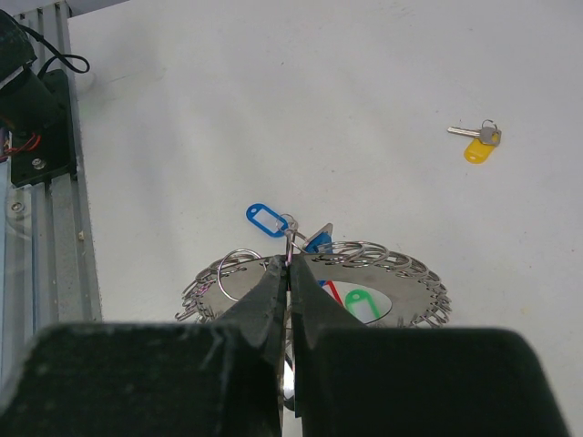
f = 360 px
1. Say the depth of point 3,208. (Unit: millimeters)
Depth: 392 mm.
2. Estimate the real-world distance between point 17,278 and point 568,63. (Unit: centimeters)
~65.1 cm
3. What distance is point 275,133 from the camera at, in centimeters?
40.6 cm or so.
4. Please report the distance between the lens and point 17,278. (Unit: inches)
13.6 in.
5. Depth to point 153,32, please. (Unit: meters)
That's 0.540 m.
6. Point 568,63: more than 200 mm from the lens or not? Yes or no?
Yes.
